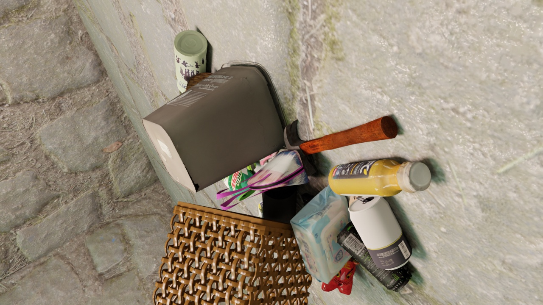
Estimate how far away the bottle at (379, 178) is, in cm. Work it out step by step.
Edges: (328, 177), (431, 177)
Actual size ≈ 15.2 cm
Apparent size = 431 - 328 = 103 px
Focal length ≈ 390 px
Depth = focal length * actual size / apparent size = 390 * 15.2 / 103 = 57.6 cm
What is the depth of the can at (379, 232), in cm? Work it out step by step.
Edges: (359, 196), (398, 268)
Actual size ≈ 13.3 cm
Apparent size = sqrt((398 - 359)^2 + (268 - 196)^2) = 82 px
Depth = focal length * actual size / apparent size = 390 * 13.3 / 82 = 63.3 cm
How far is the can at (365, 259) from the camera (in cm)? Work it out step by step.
Edges: (341, 231), (405, 285)
Actual size ≈ 14.9 cm
Apparent size = sqrt((405 - 341)^2 + (285 - 231)^2) = 84 px
Depth = focal length * actual size / apparent size = 390 * 14.9 / 84 = 69.2 cm
